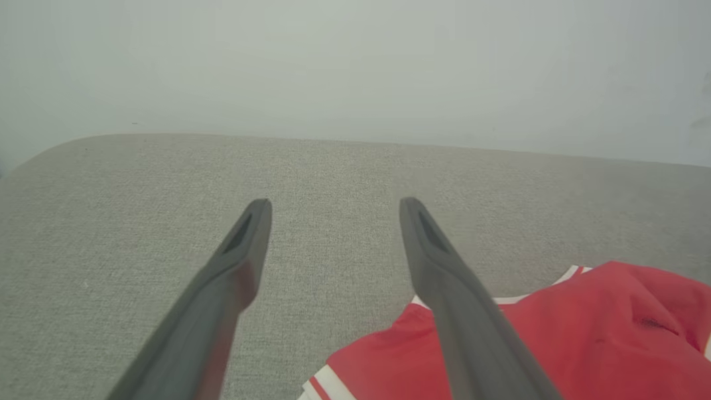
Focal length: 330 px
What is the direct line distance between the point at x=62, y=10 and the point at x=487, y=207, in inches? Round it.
27 inches or so.
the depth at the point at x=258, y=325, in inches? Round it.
It's about 8 inches away.
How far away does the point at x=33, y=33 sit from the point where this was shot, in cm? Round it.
About 47 centimetres from the camera.
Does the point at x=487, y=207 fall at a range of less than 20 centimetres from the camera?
No.
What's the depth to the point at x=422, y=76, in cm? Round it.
Its depth is about 55 centimetres.
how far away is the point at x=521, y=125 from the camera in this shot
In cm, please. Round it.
Around 62 centimetres.
